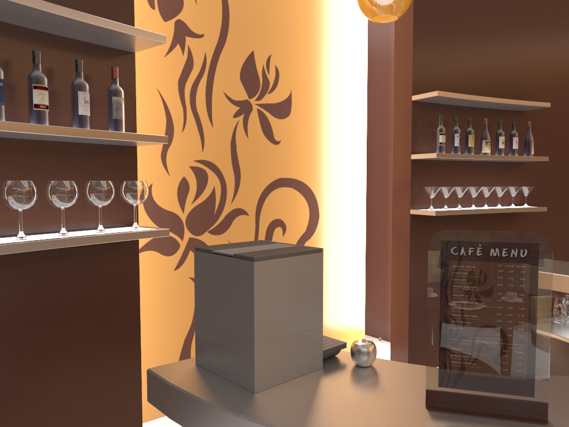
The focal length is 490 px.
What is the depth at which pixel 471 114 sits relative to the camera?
408cm

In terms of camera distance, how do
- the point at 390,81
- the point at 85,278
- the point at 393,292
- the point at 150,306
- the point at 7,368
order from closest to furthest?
the point at 7,368 → the point at 85,278 → the point at 150,306 → the point at 393,292 → the point at 390,81

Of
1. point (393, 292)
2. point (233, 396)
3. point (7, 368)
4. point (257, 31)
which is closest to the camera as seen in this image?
point (233, 396)

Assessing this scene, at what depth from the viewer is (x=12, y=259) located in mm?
1965

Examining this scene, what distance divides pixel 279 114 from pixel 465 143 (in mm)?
1493

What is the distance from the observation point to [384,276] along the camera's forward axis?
502 centimetres

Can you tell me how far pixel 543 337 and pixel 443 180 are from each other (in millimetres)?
3038

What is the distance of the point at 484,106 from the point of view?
4.06 metres

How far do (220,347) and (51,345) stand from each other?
1.16m

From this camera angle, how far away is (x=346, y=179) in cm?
443

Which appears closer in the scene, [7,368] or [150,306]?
[7,368]

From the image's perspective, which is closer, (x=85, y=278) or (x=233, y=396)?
(x=233, y=396)

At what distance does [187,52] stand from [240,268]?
2549mm

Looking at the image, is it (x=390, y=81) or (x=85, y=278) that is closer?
(x=85, y=278)

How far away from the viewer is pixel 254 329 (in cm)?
121

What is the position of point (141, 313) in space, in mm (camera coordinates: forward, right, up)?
(3277, -952, -667)

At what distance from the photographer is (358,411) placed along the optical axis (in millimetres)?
1128

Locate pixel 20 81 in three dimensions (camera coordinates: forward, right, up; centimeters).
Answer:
(197, -105, 53)

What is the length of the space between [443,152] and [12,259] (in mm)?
2953

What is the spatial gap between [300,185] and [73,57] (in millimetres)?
2273

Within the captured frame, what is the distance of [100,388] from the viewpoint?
2301 mm

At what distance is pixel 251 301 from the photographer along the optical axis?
1.21 metres

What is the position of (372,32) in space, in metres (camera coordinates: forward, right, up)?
(5.00, 0.89, 1.84)
